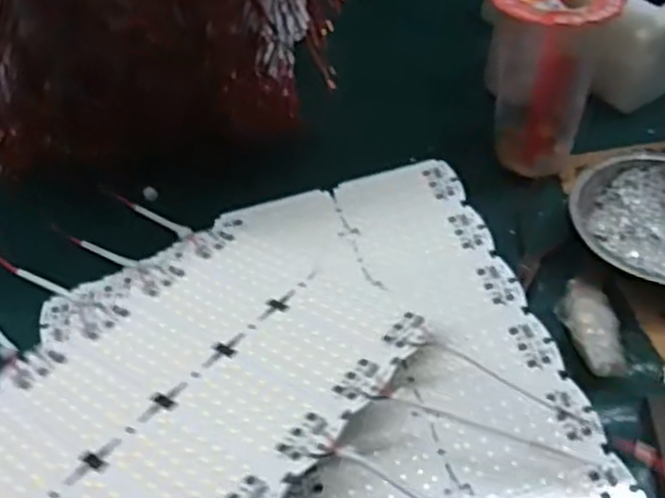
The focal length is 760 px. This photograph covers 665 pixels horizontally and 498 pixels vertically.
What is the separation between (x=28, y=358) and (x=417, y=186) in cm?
29.4

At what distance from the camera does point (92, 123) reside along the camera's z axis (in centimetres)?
59.3

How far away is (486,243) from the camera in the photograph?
52.5 centimetres

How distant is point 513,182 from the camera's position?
2.094ft

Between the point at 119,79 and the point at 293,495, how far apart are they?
344 millimetres

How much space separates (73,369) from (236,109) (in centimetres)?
28.1

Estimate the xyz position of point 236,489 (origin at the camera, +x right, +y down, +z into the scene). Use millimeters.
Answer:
(-47, 117, 361)

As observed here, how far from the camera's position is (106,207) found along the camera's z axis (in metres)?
0.58

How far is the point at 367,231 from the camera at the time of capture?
537mm

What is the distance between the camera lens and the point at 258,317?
18.24 inches

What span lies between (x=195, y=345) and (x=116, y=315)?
0.200ft

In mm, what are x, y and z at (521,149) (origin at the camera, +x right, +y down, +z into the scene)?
(150, -78, 619)

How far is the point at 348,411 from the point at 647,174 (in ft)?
1.08

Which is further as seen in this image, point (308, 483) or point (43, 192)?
point (43, 192)

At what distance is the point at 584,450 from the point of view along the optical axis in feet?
1.38

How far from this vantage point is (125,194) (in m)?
0.59

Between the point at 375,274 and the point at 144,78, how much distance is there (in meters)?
0.23

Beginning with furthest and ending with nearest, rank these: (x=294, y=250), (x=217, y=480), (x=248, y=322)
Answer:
(x=294, y=250) → (x=248, y=322) → (x=217, y=480)

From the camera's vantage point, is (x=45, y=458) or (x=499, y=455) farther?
(x=499, y=455)

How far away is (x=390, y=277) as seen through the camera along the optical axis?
0.51 metres

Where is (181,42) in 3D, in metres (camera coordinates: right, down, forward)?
(-0.114, -0.152, 0.566)

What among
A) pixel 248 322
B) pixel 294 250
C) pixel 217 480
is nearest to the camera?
pixel 217 480

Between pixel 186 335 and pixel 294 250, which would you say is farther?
pixel 294 250
